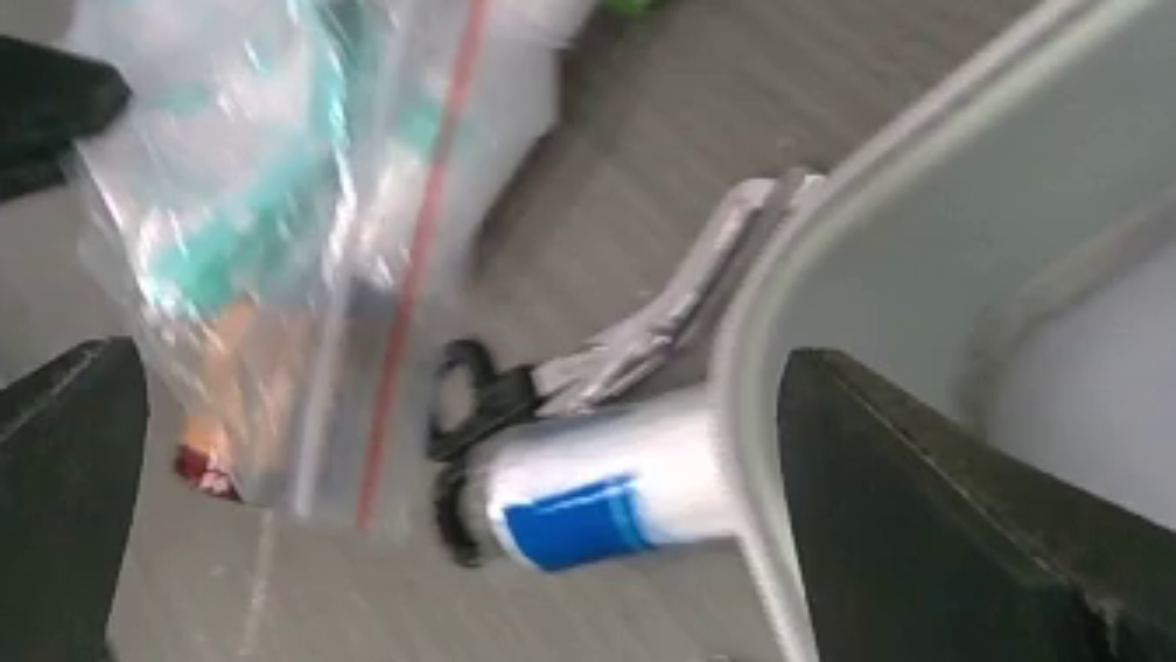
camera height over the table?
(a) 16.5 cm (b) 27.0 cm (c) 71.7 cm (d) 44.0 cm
b
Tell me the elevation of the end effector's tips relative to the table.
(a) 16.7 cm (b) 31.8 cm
a
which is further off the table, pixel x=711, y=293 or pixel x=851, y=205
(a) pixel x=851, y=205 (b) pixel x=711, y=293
a
